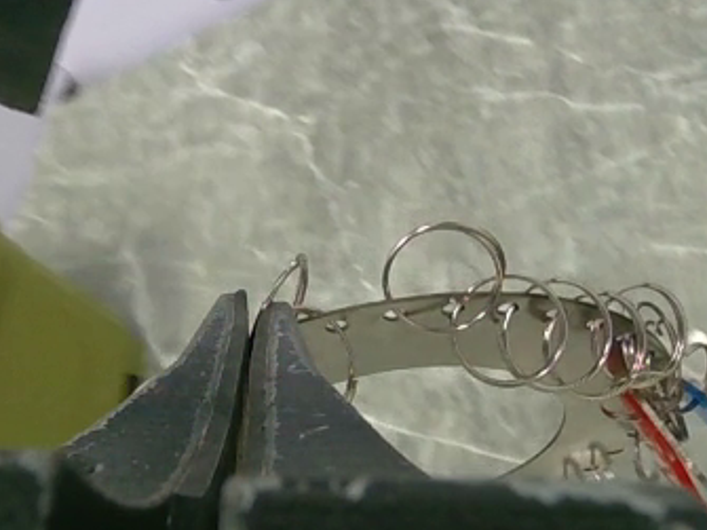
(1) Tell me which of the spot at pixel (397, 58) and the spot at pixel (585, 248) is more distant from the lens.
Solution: The spot at pixel (397, 58).
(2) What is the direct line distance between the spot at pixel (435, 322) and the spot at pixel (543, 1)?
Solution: 0.463 m.
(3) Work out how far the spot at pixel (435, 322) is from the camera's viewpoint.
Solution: 0.167 m.
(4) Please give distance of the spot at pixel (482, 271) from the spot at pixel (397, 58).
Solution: 0.214 m.
